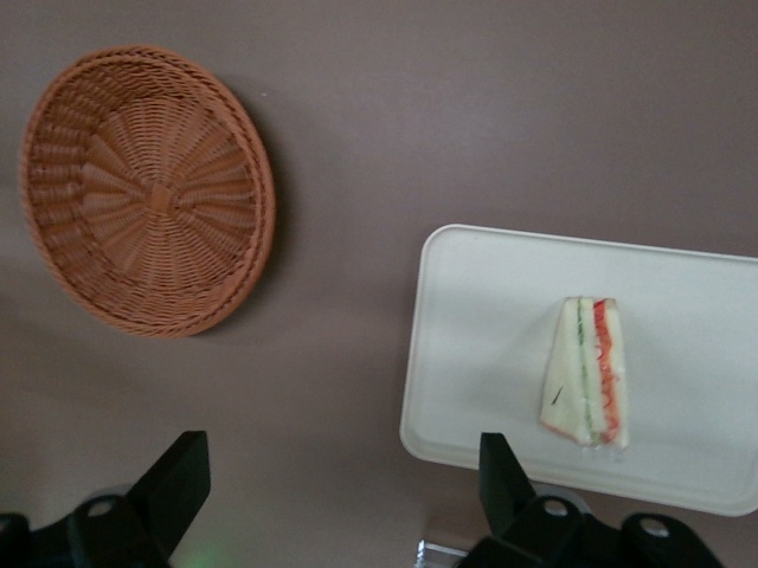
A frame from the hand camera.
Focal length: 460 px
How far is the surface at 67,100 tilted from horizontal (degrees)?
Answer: 58°
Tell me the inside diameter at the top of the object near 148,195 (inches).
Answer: 10.7 inches
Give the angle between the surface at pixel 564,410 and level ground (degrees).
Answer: 80°
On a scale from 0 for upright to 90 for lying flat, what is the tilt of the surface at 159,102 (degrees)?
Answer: 88°
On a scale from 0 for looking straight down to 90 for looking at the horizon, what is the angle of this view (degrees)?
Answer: 15°
